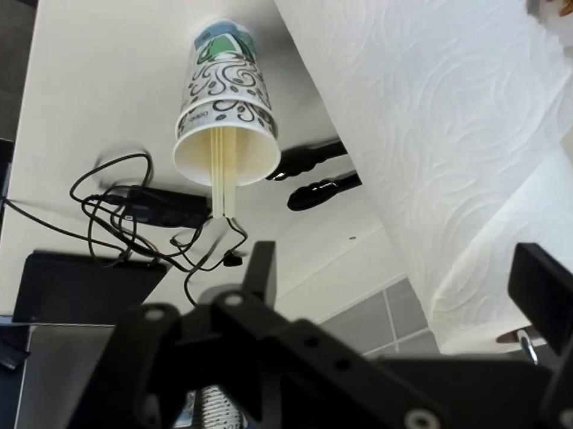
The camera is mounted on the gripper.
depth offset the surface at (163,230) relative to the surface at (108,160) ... 16 cm
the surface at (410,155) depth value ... 23 cm
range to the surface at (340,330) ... 92 cm
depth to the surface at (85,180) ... 60 cm
